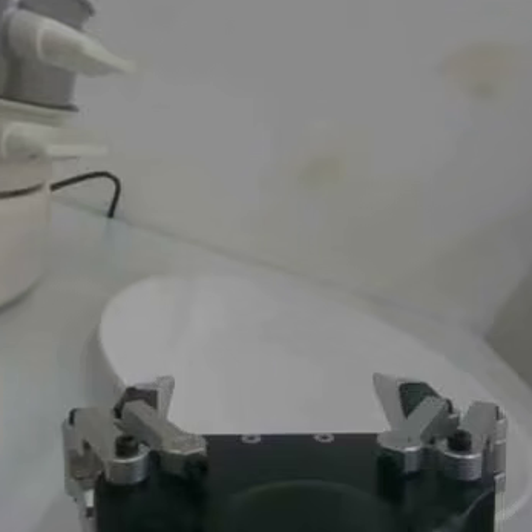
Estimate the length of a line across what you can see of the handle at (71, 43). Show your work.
Actual size ≈ 2.2 cm
Endpoints: (63, 68), (76, 30)
Size in the image = √((76 − 63)² + (68 − 30)²) = 40 px
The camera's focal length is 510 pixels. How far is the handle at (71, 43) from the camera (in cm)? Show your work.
Depth = focal length × actual size ÷ size in the image = 510 × 2.2 ÷ 40 = 28.1 cm
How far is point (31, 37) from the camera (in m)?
0.28
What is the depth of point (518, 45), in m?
0.62
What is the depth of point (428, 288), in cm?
69.9
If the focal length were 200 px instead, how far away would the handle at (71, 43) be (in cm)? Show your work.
Depth = focal length × actual size ÷ size in the image = 200 × 2.2 ÷ 40 = 11.0 cm
